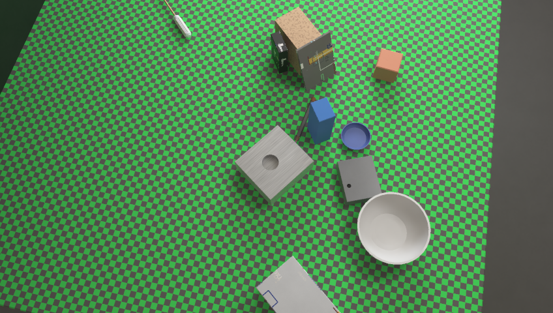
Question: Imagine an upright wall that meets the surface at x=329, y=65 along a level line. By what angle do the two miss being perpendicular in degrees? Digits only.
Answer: 68

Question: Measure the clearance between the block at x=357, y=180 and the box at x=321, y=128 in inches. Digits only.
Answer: 1.9

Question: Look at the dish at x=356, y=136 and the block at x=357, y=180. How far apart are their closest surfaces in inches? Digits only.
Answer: 0.7

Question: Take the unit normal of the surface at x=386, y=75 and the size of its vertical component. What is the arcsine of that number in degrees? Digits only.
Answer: 0

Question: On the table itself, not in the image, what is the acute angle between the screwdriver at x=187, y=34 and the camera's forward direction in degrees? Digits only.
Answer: 29

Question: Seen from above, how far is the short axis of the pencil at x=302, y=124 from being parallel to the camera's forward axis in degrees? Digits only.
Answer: 69

